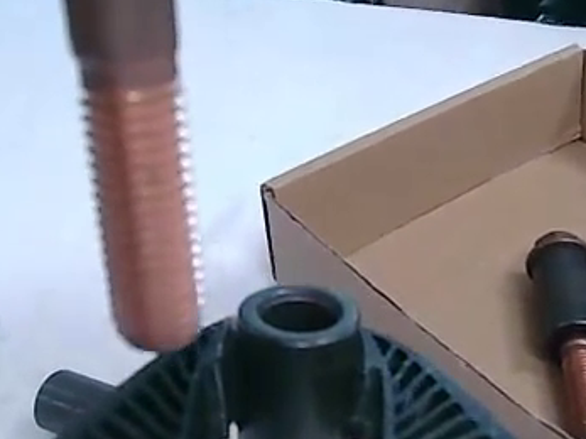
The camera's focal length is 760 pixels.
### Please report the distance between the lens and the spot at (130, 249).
2.9 inches

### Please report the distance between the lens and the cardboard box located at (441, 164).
11.0 inches

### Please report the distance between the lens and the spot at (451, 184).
11.3 inches

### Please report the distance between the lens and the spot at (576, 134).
12.3 inches

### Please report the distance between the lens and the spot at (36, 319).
10.7 inches

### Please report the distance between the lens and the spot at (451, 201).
11.5 inches

